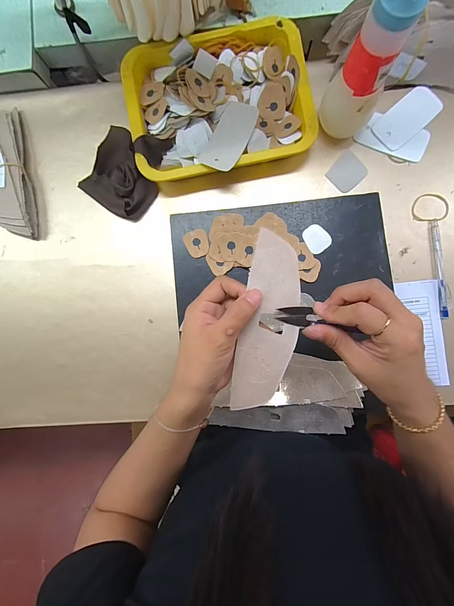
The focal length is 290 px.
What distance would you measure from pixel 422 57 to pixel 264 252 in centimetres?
38.3

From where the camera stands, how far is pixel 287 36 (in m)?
0.401

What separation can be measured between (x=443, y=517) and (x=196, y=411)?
0.201 meters

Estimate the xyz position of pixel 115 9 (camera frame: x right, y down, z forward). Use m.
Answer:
(-0.143, -0.376, 0.371)

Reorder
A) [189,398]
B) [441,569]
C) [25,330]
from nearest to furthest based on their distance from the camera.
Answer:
[441,569]
[189,398]
[25,330]

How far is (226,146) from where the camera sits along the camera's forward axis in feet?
1.324

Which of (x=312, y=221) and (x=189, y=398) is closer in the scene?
(x=189, y=398)

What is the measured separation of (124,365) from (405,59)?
58.6cm

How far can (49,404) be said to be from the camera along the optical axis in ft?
1.481

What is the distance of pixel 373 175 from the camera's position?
42.9 cm

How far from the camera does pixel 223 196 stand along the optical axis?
1.444 ft

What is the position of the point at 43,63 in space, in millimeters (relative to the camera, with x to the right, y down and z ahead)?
(-281, -367, 443)

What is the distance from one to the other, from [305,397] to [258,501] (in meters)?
0.177

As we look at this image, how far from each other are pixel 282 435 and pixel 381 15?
46.7cm

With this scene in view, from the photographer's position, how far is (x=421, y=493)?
0.227 m

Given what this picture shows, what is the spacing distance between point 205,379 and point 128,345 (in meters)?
0.232

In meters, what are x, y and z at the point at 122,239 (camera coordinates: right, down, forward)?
(-0.162, -0.098, 0.446)

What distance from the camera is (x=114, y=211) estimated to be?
432mm

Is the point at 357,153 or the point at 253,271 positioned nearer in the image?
the point at 253,271

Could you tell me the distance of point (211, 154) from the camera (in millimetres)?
404

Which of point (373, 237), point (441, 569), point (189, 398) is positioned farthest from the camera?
point (373, 237)

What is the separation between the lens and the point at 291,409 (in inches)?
15.06
